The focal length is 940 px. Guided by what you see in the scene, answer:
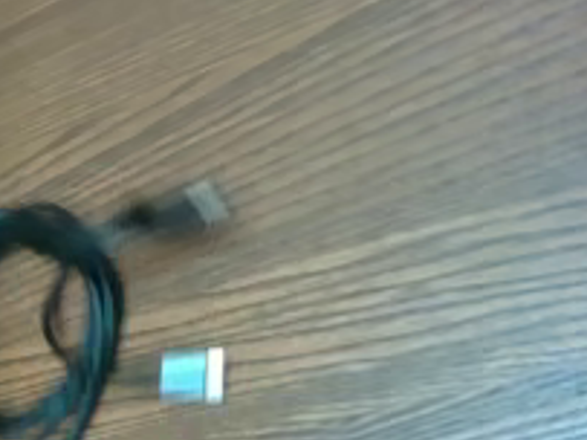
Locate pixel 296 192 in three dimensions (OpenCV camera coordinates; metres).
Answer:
(-0.001, -0.012, 0.438)

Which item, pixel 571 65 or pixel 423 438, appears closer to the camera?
pixel 423 438

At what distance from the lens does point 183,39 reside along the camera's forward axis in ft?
1.660

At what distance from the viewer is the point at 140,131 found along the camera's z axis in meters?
0.490

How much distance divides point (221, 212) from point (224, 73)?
0.078 m

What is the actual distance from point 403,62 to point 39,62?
22.0 centimetres

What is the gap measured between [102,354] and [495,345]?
7.03 inches

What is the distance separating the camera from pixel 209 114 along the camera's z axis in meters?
0.477

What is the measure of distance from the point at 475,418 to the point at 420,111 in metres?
0.138

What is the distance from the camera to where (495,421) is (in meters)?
0.364

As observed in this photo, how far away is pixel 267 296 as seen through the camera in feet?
1.382

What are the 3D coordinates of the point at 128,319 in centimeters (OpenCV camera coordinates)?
(-7.9, 4.8, 44.3)

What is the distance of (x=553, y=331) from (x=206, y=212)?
0.543ft

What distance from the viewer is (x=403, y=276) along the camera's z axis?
402 millimetres

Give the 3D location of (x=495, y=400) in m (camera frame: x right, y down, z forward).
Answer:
(0.074, 0.068, 0.368)

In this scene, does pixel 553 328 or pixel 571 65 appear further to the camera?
pixel 571 65

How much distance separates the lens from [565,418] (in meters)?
0.357

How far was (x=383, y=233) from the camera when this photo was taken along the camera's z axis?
0.414 meters

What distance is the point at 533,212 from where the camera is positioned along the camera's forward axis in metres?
0.394

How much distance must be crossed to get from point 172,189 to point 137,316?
67mm
